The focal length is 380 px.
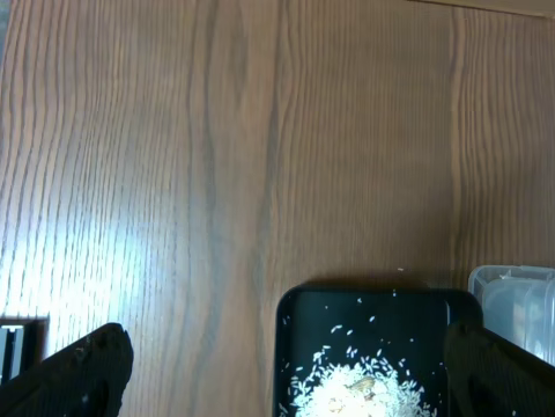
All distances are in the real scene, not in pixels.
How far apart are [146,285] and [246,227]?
107 millimetres

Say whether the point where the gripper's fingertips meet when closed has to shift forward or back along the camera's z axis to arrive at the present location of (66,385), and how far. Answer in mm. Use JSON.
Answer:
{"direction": "back", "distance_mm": 23}

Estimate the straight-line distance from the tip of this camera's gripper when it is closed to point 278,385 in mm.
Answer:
283

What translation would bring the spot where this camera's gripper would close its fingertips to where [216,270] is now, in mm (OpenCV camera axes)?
(-58, 25, 262)

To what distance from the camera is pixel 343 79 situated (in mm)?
390

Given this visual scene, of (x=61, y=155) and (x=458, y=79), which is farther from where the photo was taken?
(x=458, y=79)

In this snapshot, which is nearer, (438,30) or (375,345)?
(375,345)

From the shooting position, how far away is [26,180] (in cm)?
34.9

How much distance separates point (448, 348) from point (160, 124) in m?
0.335

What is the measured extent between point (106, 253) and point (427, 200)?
31.9 centimetres

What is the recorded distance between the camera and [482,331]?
0.266 feet

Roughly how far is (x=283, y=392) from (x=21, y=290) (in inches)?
10.06

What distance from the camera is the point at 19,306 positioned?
1.106 feet

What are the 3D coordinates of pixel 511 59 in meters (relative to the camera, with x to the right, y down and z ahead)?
(0.262, -0.167, 0.412)

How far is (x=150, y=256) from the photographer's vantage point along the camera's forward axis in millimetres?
352

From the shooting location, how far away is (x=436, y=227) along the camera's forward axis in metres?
0.383

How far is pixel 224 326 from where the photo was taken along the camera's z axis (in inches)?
13.88

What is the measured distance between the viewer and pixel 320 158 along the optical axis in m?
0.378

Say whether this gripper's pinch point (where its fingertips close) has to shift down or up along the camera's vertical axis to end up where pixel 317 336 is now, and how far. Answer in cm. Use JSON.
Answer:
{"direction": "down", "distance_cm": 8.8}

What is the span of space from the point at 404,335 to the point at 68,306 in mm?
316

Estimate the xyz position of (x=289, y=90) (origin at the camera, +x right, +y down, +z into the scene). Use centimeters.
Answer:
(1.3, -12.0, 38.2)

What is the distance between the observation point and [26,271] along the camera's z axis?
0.341m

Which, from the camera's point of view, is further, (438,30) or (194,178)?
(438,30)

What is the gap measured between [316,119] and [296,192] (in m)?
0.078

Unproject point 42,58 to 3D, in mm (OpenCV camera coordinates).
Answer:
(-226, -144, 362)
